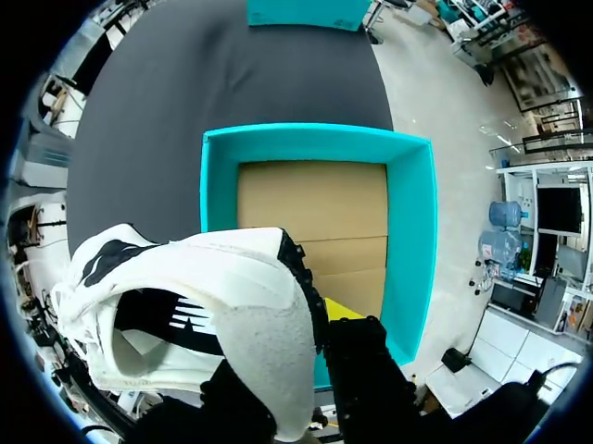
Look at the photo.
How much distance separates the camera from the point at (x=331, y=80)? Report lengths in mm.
The depth is 328mm.
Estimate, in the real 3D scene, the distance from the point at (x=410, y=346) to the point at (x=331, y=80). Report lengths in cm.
Roughly 54.4cm in a straight line.
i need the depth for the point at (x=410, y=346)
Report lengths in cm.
About 25.9cm.
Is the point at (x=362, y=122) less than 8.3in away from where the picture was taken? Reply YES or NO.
NO
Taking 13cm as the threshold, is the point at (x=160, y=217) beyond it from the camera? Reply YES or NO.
YES
